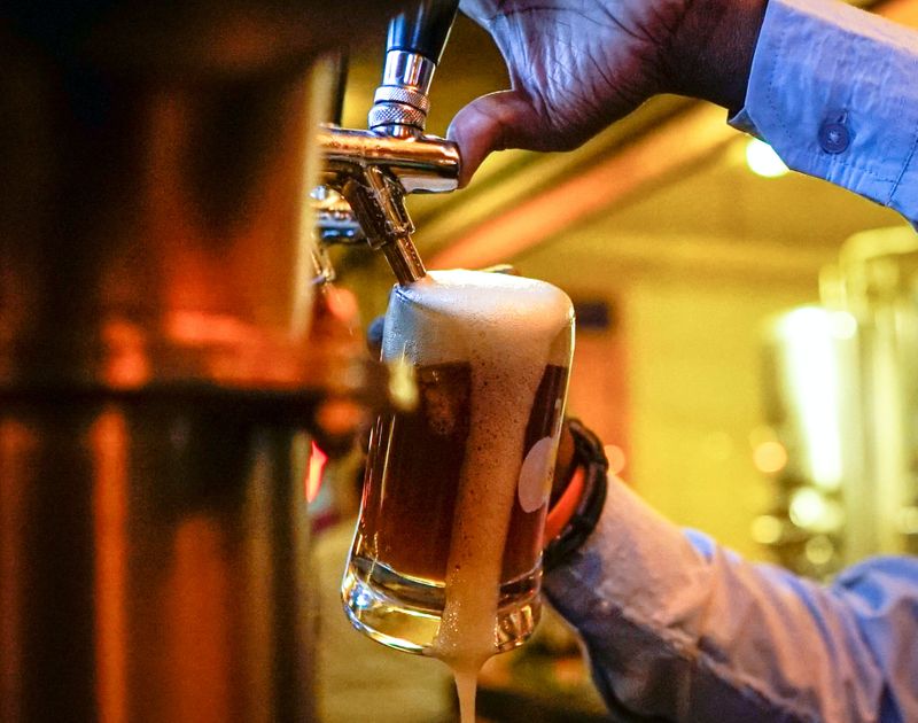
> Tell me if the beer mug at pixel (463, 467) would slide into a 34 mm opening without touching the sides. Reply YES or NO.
NO.
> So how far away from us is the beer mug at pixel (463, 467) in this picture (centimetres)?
59.4 cm.
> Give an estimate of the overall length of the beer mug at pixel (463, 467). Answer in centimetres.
15.0 cm.
